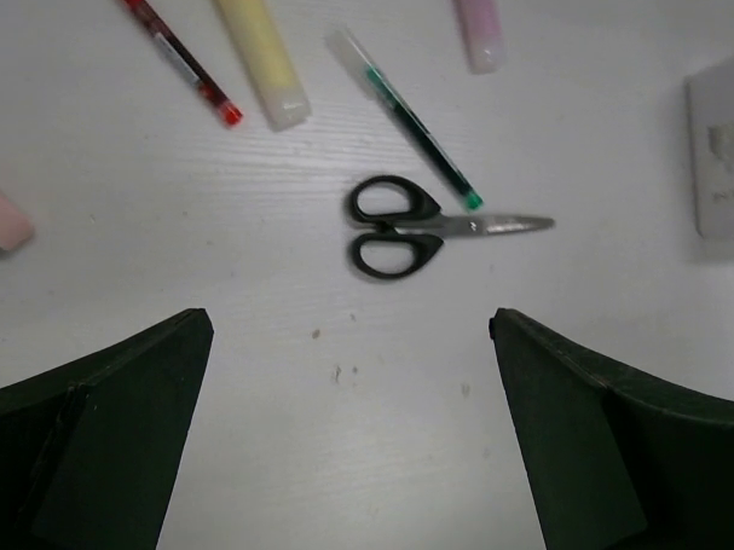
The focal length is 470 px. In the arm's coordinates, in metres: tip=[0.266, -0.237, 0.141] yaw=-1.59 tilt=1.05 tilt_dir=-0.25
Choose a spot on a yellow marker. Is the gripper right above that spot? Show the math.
Yellow marker: pixel (258, 39)
Where the gripper would land: (275, 320)
Offset right in the image ≈ -0.016 m
Offset up in the image ≈ 0.155 m
Image right, in the arm's axes = (cos(yaw), sin(yaw)) = (cos(-1.59), sin(-1.59)) = (-0.019, -1.000)
Image up, in the arm's axes = (-sin(yaw), cos(yaw)) = (1.000, -0.019)
Move = offset right · image right + offset up · image up = -0.016 · (-0.019, -1.000) + 0.155 · (1.000, -0.019) = (0.155, 0.013) m
Target = tip + move = (0.266, -0.237) + (0.155, 0.013) = (0.421, -0.224) m
Distance to move = √(0.155² + 0.013²) = 0.156 m
Lined up (within 0.02 m)? 0.156 ≥ 0.02, so no
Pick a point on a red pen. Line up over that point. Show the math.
Red pen: pixel (177, 53)
Where the gripper would land: (275, 320)
Offset right in the image ≈ -0.058 m
Offset up in the image ≈ 0.141 m
Image right, in the arm's axes = (cos(yaw), sin(yaw)) = (cos(-1.59), sin(-1.59)) = (-0.019, -1.000)
Image up, in the arm's axes = (-sin(yaw), cos(yaw)) = (1.000, -0.019)
Move = offset right · image right + offset up · image up = -0.058 · (-0.019, -1.000) + 0.141 · (1.000, -0.019) = (0.142, 0.055) m
Target = tip + move = (0.266, -0.237) + (0.142, 0.055) = (0.408, -0.182) m
Distance to move = √(0.142² + 0.055²) = 0.152 m
Lined up already (within 0.02 m)? 0.152 ≥ 0.02, so no
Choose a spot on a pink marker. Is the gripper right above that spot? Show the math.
Pink marker: pixel (491, 35)
Where the gripper would land: (275, 320)
Offset right in the image ≈ 0.138 m
Offset up in the image ≈ 0.192 m
Image right, in the arm's axes = (cos(yaw), sin(yaw)) = (cos(-1.59), sin(-1.59)) = (-0.019, -1.000)
Image up, in the arm's axes = (-sin(yaw), cos(yaw)) = (1.000, -0.019)
Move = offset right · image right + offset up · image up = 0.138 · (-0.019, -1.000) + 0.192 · (1.000, -0.019) = (0.189, -0.142) m
Target = tip + move = (0.266, -0.237) + (0.189, -0.142) = (0.455, -0.379) m
Distance to move = √(0.189² + (-0.142)²) = 0.236 m
Lined up (within 0.02 m)? 0.236 ≥ 0.02, so no
